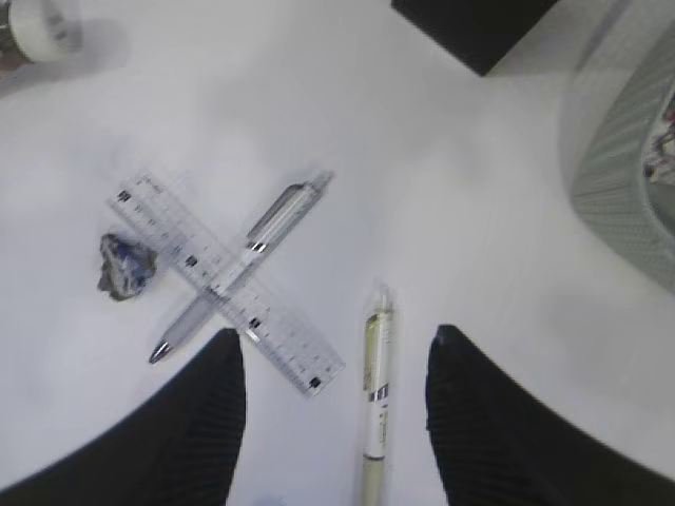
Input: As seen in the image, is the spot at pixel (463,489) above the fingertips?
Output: No.
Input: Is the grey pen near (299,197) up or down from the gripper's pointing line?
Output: In the gripper frame, the vertical direction toward the grey pen near (299,197) is down.
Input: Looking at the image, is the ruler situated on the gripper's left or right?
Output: In the photo, the ruler is found to the left of the gripper.
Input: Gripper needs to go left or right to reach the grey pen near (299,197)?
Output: To line up with the grey pen, the gripper must shift left.
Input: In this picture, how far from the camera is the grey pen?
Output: The estimated depth of the grey pen from the camera is 301 millimetres.
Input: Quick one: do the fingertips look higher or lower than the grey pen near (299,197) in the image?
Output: In the image, the fingertips appear lower than the grey pen near (299,197).
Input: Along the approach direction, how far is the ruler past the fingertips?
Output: The approach depth from the fingertips to the ruler is about 183 millimetres.
